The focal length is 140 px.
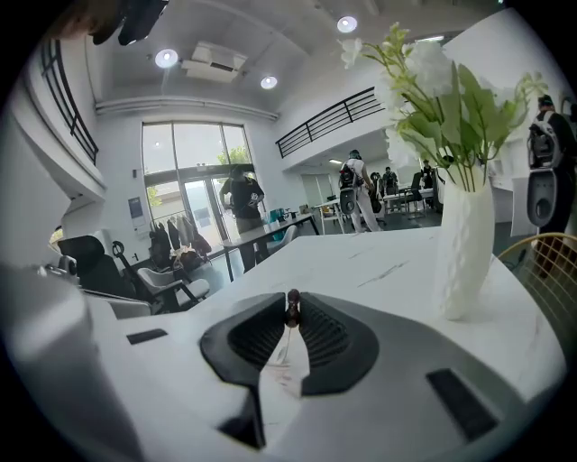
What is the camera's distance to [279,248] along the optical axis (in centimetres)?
103.1

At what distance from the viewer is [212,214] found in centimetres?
372.6

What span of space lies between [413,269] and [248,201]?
1.919m

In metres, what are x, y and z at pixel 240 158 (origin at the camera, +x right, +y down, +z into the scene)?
(-1.844, -2.462, 4.359)

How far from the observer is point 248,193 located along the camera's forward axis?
187.8 centimetres

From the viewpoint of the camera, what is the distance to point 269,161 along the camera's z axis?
4.972 meters

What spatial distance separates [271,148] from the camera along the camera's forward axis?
16.629 ft

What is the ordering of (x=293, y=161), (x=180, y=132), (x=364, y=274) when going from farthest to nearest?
(x=293, y=161), (x=180, y=132), (x=364, y=274)

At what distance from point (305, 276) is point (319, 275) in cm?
3.9

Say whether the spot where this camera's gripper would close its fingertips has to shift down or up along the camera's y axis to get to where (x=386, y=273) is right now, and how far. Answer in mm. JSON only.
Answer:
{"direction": "down", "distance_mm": 50}

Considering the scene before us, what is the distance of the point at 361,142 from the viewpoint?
3.616 meters

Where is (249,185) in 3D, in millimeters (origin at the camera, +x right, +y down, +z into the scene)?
(-628, -619, 1894)

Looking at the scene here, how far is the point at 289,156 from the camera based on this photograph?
4.939 metres

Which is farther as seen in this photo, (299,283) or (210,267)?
(210,267)

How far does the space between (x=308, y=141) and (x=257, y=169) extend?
2092 mm

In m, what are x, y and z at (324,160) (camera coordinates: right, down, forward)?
(1.297, -2.752, 5.141)

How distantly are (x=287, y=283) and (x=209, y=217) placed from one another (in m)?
4.157

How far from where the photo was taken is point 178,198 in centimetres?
306.5

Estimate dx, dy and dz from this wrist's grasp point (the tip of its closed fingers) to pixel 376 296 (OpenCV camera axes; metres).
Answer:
(0.166, 0.077, 0.110)

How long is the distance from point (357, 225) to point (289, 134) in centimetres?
449.1

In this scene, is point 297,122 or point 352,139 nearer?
point 352,139

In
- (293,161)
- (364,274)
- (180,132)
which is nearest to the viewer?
(364,274)

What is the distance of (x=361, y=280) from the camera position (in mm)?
272

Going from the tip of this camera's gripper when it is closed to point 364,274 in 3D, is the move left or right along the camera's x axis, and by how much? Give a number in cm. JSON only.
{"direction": "right", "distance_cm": 17.5}

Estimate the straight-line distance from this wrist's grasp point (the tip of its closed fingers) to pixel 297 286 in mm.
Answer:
230

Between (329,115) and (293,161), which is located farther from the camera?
(293,161)

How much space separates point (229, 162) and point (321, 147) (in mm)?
3077
